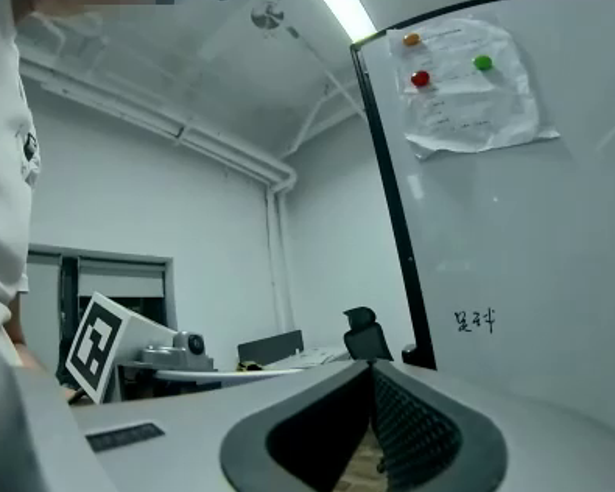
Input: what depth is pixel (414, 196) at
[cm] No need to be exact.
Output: approximately 29 centimetres
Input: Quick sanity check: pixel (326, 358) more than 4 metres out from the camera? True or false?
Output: false
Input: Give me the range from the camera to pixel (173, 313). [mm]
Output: approximately 1981 millimetres
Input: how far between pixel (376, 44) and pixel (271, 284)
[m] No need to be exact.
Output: approximately 2.71 metres
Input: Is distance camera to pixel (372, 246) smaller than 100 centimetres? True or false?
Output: false
